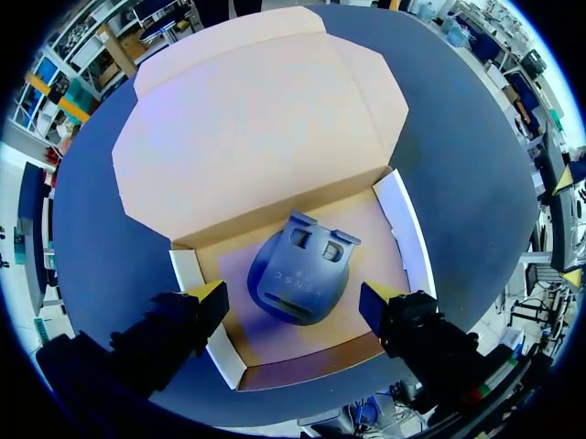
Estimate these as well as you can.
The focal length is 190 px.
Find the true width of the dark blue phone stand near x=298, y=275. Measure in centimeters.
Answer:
around 8.0 cm
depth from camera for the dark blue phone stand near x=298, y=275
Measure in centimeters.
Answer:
around 14.0 cm
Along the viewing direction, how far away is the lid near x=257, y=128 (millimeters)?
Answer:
around 120 mm
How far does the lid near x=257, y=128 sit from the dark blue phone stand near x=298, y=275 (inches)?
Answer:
around 4.3 in
